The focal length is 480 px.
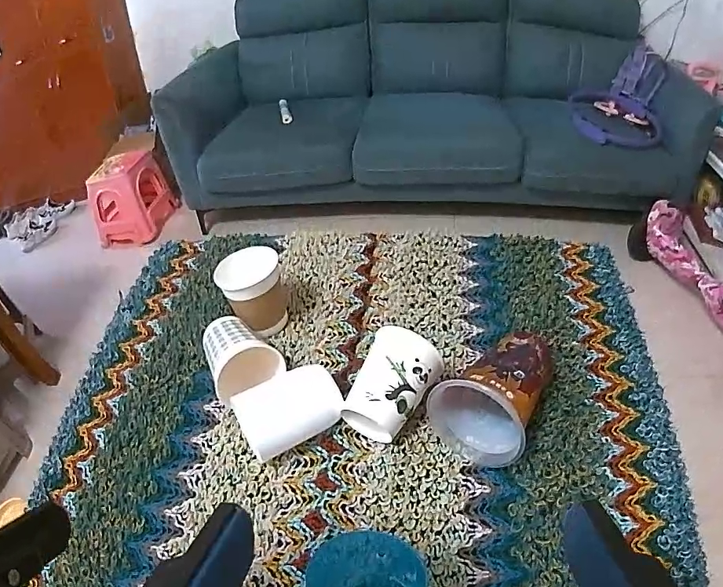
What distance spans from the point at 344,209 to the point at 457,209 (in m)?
0.41

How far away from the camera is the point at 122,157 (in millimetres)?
1933

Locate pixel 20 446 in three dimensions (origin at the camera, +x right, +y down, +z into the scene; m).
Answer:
(-1.088, 0.416, 1.193)

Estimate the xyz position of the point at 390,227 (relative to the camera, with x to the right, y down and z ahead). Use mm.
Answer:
(98, -230, 1687)

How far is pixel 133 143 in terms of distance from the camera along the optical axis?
2.04m

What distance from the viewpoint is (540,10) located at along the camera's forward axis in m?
1.67

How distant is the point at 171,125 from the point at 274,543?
1621 mm

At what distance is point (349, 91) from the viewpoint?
6.464ft

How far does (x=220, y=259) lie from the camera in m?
0.66

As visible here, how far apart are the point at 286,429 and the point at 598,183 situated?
4.763 feet

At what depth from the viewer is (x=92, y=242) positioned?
207.0cm

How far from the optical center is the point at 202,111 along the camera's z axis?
1.73 metres

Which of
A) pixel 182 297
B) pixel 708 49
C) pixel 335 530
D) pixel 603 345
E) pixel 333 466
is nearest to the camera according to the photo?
pixel 335 530

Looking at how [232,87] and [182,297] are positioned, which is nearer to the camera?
[182,297]

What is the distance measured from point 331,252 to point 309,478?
322mm

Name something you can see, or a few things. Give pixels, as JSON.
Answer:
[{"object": "blue glass cup", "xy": [366, 586]}]

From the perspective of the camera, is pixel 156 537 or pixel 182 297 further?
pixel 182 297

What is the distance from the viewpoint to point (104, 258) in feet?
6.37
